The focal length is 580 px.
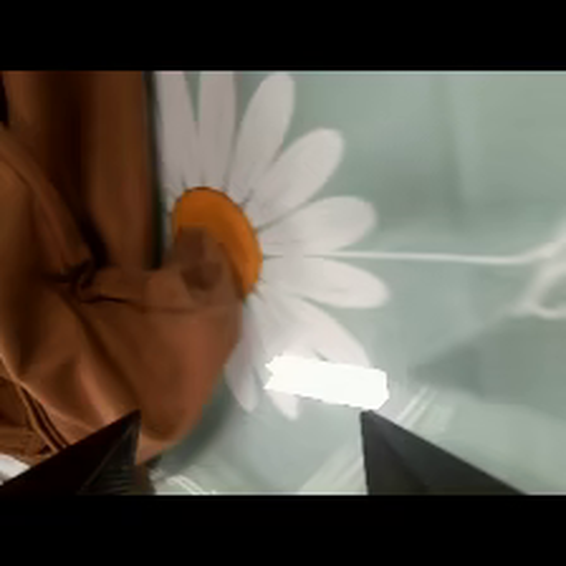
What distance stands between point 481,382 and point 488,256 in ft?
0.126

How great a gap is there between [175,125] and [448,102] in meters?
0.094

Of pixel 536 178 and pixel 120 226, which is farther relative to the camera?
pixel 120 226

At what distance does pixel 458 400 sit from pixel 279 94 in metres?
0.103

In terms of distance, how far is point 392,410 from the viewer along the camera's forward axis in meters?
0.189

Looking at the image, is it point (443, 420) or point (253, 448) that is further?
point (253, 448)

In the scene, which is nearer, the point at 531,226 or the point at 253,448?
the point at 531,226

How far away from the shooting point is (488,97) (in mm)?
129

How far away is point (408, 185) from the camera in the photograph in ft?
0.491

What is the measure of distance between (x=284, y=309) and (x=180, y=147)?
0.216 feet

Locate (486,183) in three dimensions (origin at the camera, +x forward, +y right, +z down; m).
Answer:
(0.137, 0.057, -0.031)

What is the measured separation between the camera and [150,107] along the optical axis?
19.9cm

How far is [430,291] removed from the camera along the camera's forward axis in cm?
16.1

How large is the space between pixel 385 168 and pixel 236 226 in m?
0.061

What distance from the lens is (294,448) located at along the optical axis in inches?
9.05

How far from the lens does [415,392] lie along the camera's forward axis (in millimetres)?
180

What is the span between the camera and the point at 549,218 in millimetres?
133

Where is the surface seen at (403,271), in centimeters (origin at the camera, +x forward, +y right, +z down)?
(16.4, 4.4, -1.2)

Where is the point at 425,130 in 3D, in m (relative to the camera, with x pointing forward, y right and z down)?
(0.140, 0.043, -0.044)

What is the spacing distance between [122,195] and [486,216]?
0.124 meters

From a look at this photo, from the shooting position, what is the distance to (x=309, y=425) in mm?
218
